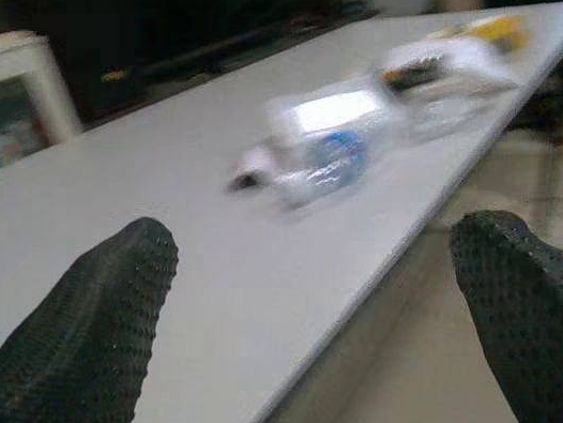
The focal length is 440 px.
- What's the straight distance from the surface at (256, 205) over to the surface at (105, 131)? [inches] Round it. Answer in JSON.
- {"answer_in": 20}
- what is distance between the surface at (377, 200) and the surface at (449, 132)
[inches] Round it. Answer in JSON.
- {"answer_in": 6}
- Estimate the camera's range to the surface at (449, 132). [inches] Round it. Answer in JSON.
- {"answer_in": 20}
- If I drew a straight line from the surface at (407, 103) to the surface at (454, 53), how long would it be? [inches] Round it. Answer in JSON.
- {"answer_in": 7}
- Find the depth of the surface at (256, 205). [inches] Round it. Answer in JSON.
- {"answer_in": 17}
